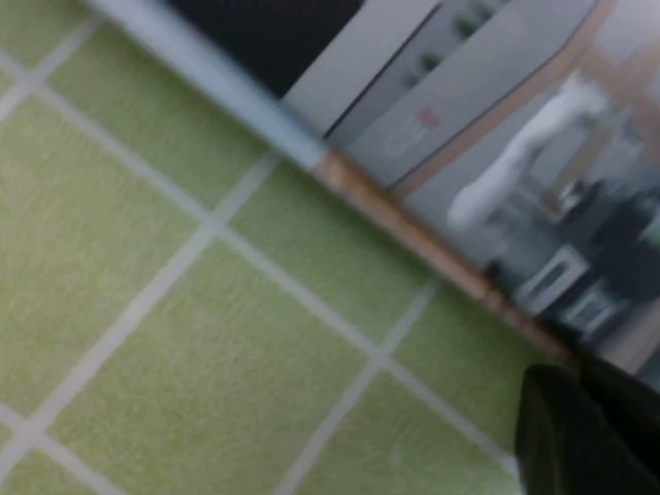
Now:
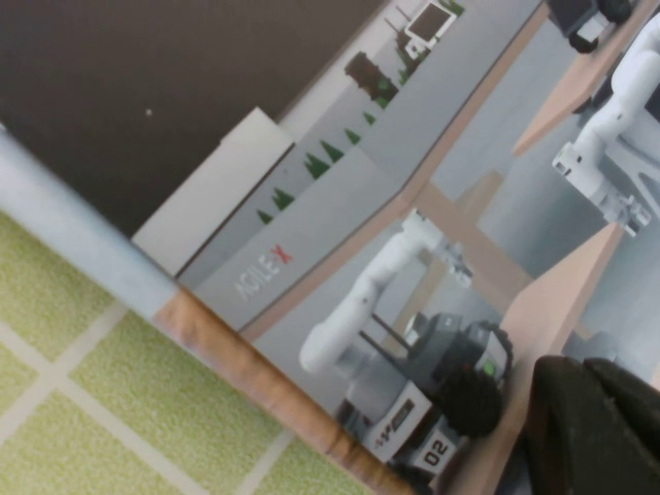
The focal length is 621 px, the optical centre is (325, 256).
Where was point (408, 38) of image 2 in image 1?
out of view
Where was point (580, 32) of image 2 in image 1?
out of view
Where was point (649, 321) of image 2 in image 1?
out of view
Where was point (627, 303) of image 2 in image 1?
out of view
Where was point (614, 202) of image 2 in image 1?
out of view
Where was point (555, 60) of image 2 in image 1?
out of view
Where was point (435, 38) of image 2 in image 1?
out of view
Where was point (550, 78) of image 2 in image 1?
out of view
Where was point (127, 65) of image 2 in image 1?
out of view
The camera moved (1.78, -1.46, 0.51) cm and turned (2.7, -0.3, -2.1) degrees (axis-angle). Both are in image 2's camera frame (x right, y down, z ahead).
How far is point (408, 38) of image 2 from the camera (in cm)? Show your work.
Same point in image 1: out of view, so can't triangulate
Depth by eye ≈ 13.8 cm
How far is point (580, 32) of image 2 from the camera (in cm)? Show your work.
Same point in image 1: out of view, so can't triangulate
Depth by eye ≈ 14.9 cm
